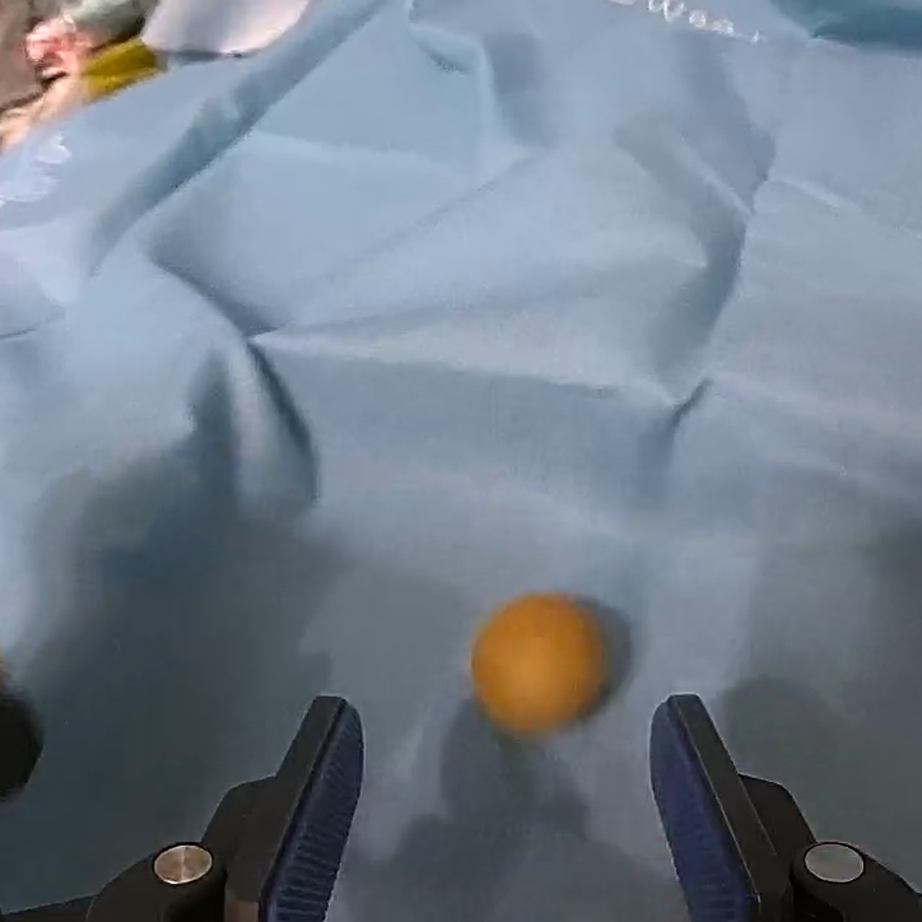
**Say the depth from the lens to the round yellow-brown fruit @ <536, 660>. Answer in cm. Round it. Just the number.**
14

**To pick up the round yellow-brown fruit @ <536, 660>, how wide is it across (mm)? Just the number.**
25

